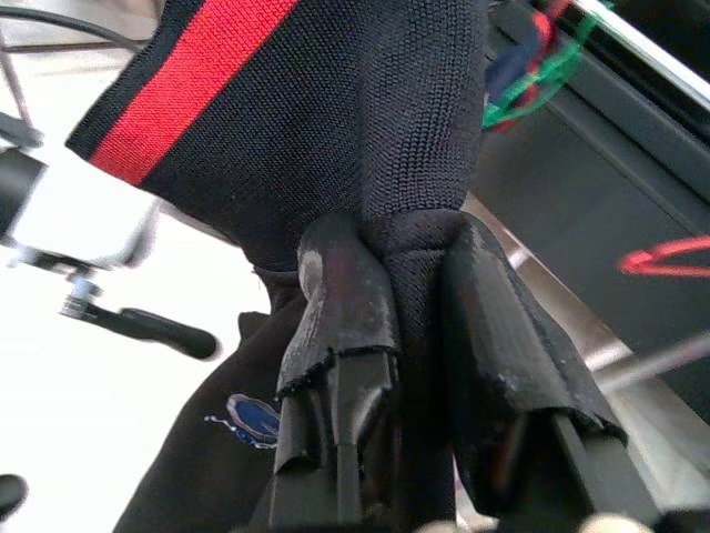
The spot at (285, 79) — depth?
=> 0.102 metres
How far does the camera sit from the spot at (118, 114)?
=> 0.105 metres
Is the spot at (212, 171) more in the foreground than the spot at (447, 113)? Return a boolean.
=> false
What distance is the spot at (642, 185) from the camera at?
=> 0.942 metres
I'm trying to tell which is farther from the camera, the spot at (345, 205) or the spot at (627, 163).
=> the spot at (627, 163)
